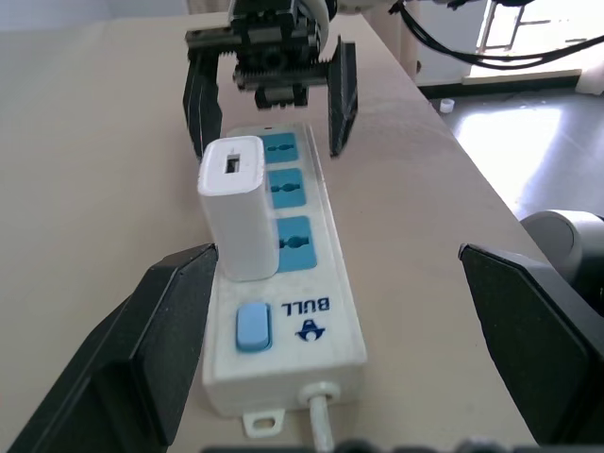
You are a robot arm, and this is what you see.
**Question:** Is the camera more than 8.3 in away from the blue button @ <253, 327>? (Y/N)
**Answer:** N.

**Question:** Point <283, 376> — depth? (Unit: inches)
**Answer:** Roughly 5.1 in.

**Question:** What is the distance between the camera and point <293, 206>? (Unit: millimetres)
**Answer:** Roughly 185 mm.

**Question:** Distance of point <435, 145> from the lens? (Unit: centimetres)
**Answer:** Roughly 27.1 cm.

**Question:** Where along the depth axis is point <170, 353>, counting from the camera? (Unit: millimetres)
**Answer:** Roughly 69 mm.

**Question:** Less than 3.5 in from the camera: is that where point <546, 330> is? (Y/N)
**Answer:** Y.

